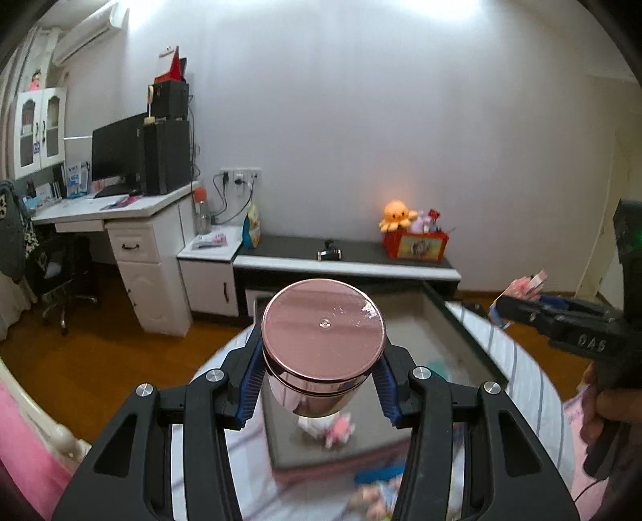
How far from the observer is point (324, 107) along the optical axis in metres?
1.113

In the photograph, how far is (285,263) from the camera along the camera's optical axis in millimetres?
1162

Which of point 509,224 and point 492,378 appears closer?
point 492,378

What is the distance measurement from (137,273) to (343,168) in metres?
1.193

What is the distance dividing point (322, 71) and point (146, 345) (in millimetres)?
1750

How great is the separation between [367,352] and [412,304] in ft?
1.178

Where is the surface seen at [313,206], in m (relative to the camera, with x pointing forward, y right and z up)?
(1.374, -0.007, 0.320)

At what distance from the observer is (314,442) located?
20.7 cm

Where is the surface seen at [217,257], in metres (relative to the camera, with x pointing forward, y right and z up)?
(1.100, -0.460, 0.027)

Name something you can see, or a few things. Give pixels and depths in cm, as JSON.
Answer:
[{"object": "dark rectangular tray", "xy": [428, 334], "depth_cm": 35.7}, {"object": "rose-gold round jar", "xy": [323, 349], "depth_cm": 7.9}]

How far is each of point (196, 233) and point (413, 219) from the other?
3.917ft

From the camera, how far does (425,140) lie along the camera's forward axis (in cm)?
117.3

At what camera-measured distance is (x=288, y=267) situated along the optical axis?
3.709 feet

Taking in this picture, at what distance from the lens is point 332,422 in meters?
0.206

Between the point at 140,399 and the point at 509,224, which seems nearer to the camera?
the point at 140,399

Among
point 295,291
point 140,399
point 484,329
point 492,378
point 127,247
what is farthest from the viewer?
point 127,247

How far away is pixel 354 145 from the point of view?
3.972 feet

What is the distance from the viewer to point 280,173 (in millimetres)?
1285
